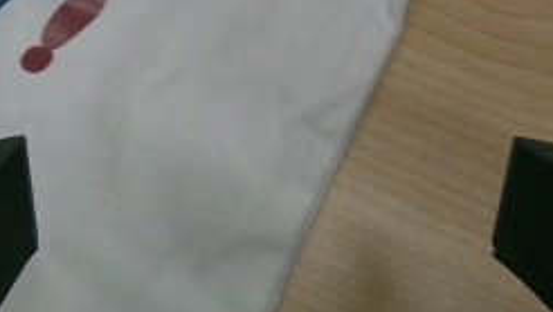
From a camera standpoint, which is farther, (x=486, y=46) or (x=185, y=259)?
(x=486, y=46)

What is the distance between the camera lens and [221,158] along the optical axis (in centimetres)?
13.7

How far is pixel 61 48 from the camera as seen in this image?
13.9 centimetres

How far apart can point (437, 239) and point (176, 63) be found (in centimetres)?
8.8

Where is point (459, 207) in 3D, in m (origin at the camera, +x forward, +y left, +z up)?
(0.142, -0.049, -0.014)

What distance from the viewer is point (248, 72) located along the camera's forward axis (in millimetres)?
145

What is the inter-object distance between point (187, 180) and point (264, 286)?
0.03 m

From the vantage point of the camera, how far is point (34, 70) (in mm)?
136

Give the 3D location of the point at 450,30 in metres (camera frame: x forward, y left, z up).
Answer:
(0.159, -0.055, 0.040)

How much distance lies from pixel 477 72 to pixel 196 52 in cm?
8.6

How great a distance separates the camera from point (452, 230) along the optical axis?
13.9 cm

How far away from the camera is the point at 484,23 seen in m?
0.16

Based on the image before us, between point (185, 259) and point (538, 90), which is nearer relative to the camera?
point (185, 259)

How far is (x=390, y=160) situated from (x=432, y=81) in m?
0.03

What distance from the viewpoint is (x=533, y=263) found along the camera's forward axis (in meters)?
0.09

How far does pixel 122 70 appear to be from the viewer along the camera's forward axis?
0.459 feet

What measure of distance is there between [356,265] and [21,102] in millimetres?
104

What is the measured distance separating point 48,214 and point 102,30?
0.06 m

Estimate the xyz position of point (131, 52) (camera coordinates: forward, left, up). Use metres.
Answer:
(0.142, 0.044, 0.031)

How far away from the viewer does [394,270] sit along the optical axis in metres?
0.13

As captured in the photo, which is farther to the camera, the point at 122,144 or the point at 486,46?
the point at 486,46
